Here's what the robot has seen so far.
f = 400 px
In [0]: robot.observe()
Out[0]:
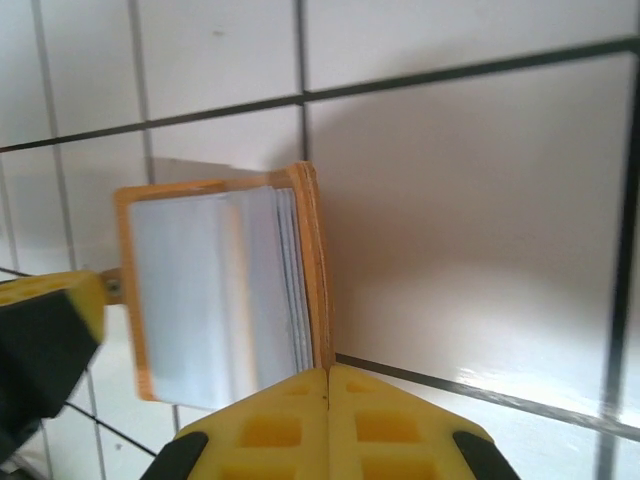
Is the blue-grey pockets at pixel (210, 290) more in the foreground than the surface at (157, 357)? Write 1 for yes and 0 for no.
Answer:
1
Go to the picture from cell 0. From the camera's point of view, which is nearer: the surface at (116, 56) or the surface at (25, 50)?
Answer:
surface at (116, 56)
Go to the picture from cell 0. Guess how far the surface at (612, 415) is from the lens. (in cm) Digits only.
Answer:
11
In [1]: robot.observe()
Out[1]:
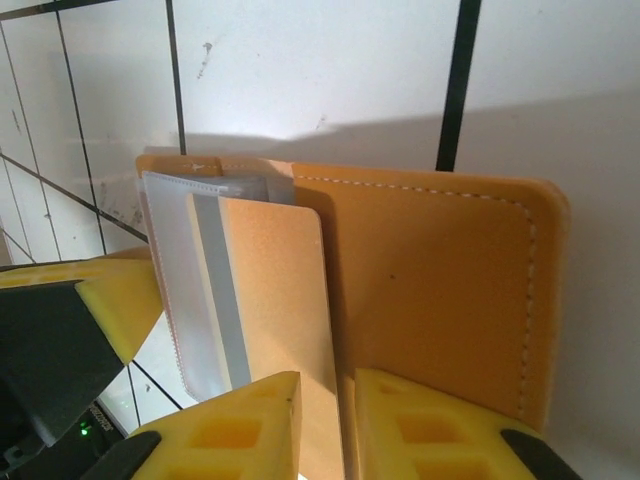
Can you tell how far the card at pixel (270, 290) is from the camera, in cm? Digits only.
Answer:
10
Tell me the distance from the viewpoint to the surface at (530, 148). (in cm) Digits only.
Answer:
7
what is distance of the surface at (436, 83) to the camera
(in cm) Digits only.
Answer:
8
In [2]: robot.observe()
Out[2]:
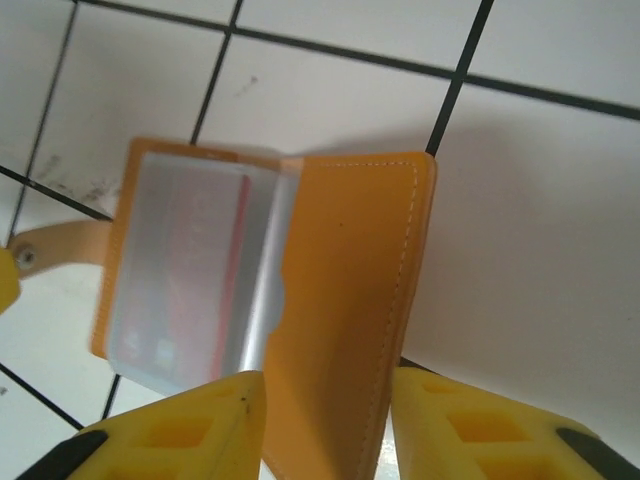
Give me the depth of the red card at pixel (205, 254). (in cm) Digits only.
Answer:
15
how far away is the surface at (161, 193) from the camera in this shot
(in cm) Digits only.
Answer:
16
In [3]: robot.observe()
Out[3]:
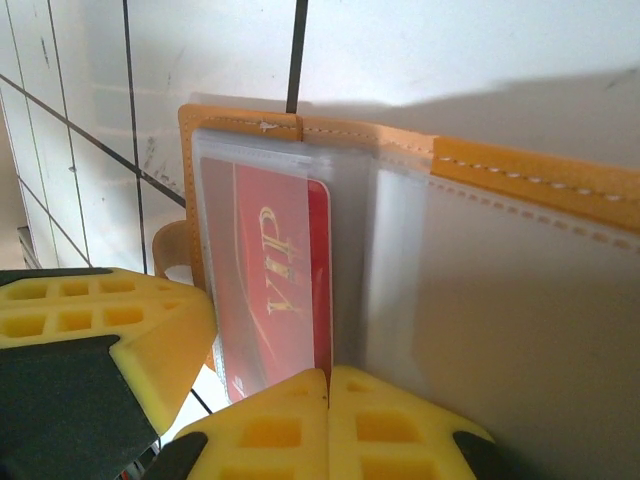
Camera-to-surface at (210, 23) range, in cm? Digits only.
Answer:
11
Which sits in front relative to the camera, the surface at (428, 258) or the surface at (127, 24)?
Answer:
surface at (428, 258)
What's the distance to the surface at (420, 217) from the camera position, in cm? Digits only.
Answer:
8
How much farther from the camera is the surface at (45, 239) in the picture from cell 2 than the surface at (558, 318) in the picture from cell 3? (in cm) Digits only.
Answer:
12
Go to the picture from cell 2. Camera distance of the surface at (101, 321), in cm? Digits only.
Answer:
18
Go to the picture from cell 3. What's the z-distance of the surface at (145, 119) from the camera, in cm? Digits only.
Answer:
16
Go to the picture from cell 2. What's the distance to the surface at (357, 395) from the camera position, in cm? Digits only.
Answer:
10
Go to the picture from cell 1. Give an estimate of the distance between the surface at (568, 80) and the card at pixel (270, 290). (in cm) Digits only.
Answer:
8
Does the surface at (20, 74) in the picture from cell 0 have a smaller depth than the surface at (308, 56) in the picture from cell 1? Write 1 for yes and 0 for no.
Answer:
0
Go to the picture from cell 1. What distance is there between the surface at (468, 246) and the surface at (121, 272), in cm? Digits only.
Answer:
13
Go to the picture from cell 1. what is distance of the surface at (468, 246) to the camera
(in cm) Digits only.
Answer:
7
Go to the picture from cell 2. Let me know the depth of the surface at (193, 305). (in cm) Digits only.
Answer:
15
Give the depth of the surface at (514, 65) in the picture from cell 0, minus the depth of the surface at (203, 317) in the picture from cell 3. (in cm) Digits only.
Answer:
-2
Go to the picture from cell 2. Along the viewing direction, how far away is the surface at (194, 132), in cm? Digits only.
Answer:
17
